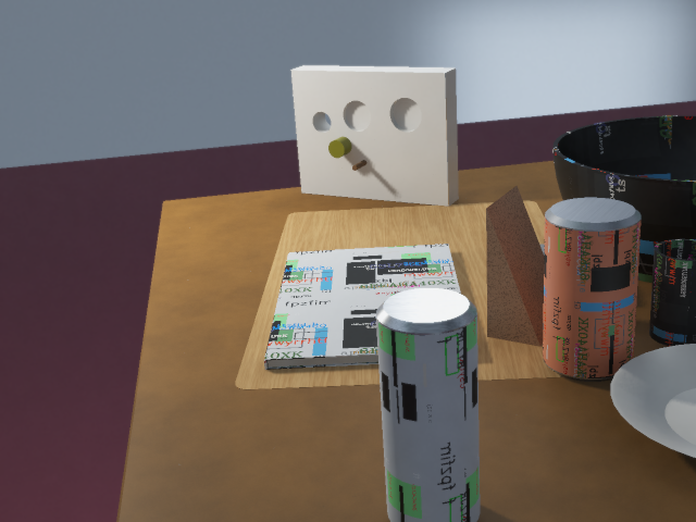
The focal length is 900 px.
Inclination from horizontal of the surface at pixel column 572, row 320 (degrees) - 90°
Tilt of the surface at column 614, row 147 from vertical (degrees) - 11°
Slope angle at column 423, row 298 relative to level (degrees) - 0°
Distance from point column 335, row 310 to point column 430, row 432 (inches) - 13 in
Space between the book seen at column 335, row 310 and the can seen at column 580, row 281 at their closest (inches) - 2 in
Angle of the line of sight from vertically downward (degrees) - 69°
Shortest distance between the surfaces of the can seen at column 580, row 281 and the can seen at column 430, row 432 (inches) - 6 in
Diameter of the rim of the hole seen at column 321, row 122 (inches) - 1 in
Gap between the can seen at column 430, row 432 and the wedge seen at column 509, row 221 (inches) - 8 in
